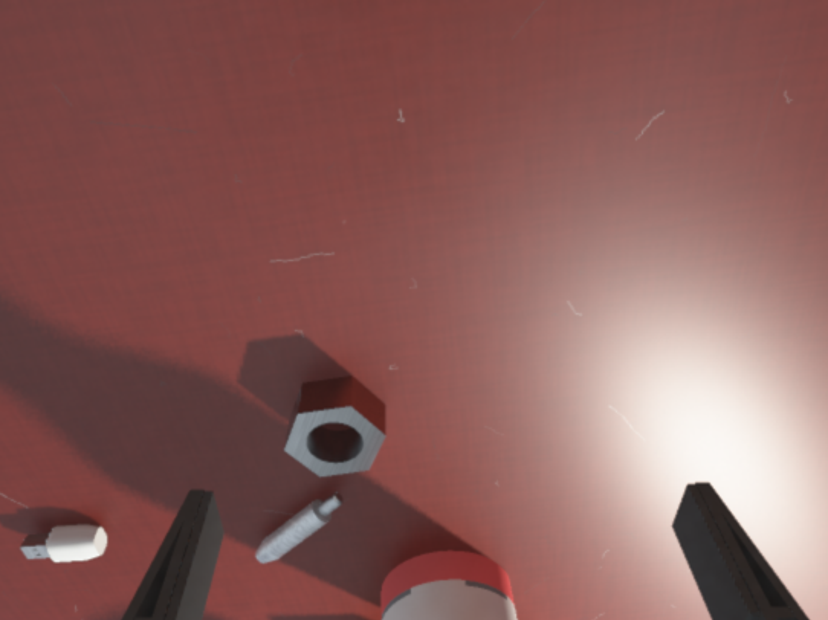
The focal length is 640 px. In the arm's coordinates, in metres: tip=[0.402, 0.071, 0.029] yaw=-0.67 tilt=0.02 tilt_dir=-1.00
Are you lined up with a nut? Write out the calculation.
Nut: at (330, 443)
Going straight down, the gripper lands at: (423, 279)
Offset right in the picture ≈ -0.034 m
Offset up in the picture ≈ -0.067 m
Picture right, in the arm's axes = (cos(yaw), sin(yaw)) = (cos(-0.67), sin(-0.67)) = (0.784, -0.621)
Picture up, in the arm's axes = (-sin(yaw), cos(yaw)) = (0.621, 0.784)
Move = offset right · picture right + offset up · picture up = -0.034 · (0.784, -0.621) + (-0.067) · (0.621, 0.784) = (-0.068, -0.031) m
Goal = tip + move = (0.402, 0.071) + (-0.068, -0.031) = (0.334, 0.040) m
Length of the move = √((-0.068)² + (-0.031)²) = 0.075 m
Lined up (within 0.02 m)? 0.075 ≥ 0.02, so no
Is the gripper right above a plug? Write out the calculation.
Plug: at (298, 529)
Going straight down, the gripper lands at: (423, 279)
Offset right in the picture ≈ -0.051 m
Offset up in the picture ≈ -0.113 m
Picture right, in the arm's axes = (cos(yaw), sin(yaw)) = (cos(-0.67), sin(-0.67)) = (0.784, -0.621)
Picture up, in the arm's axes = (-sin(yaw), cos(yaw)) = (0.621, 0.784)
Move = offset right · picture right + offset up · picture up = -0.051 · (0.784, -0.621) + (-0.113) · (0.621, 0.784) = (-0.110, -0.057) m
Goal = tip + move = (0.402, 0.071) + (-0.110, -0.057) = (0.292, 0.014) m
Length of the move = √((-0.110)² + (-0.057)²) = 0.124 m
Lined up (within 0.02 m)? 0.124 ≥ 0.02, so no
